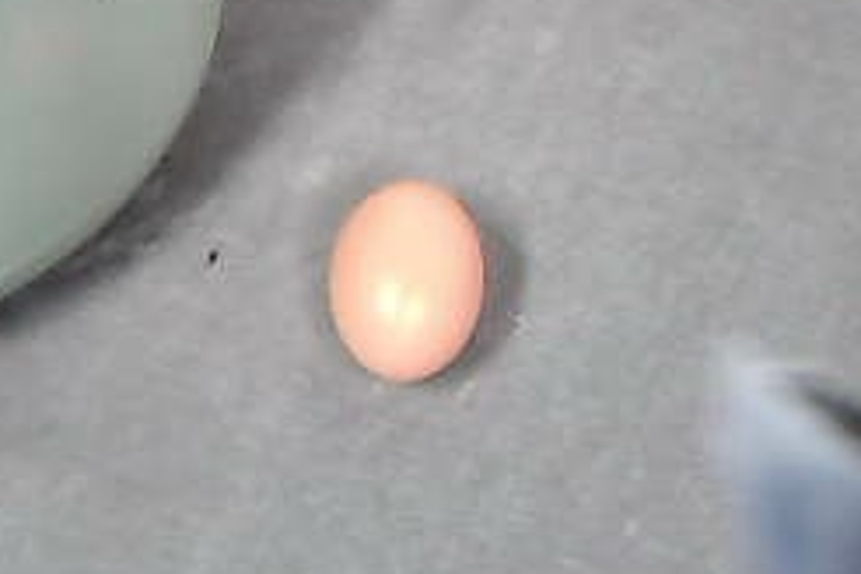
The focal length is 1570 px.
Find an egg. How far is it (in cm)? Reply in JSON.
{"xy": [411, 281], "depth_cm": 42.0}
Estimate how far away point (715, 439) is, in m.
0.418
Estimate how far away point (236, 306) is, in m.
0.465
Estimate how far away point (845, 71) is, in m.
0.483
